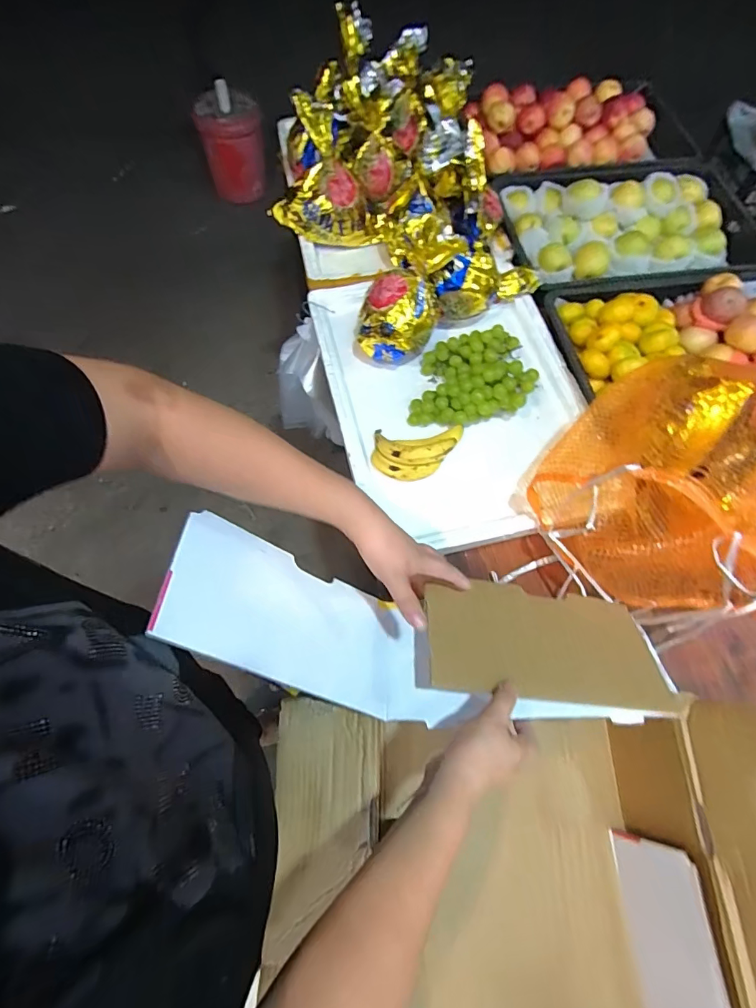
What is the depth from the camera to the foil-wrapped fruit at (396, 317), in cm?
84.5
